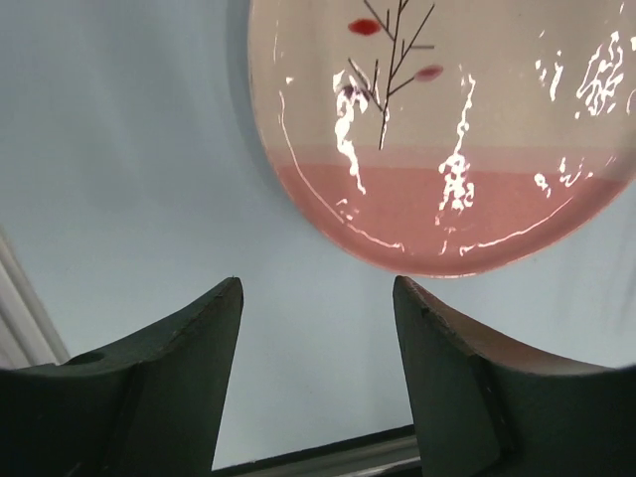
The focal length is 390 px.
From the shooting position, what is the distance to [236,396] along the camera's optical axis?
248 mm

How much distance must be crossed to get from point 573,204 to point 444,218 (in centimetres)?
7.6

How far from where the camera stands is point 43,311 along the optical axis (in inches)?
8.01

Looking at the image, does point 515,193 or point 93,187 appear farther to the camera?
point 515,193

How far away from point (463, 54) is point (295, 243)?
0.121 m

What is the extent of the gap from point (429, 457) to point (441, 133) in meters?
0.146

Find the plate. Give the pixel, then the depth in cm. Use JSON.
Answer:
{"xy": [447, 130], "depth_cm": 19.2}

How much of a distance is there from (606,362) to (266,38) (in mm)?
323

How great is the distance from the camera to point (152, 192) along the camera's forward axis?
0.602 ft

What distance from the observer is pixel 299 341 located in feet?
0.776

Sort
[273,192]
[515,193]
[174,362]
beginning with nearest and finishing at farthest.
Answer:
[174,362]
[273,192]
[515,193]

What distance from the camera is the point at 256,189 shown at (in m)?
0.190

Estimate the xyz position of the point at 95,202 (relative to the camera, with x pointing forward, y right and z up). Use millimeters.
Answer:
(181, -106, 19)

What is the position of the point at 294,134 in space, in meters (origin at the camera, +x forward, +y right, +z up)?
(0.181, -0.013, 0.050)

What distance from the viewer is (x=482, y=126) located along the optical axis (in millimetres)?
194

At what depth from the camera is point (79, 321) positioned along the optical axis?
0.208 m

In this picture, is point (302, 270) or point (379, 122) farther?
point (302, 270)

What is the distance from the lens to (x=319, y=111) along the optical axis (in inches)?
7.03
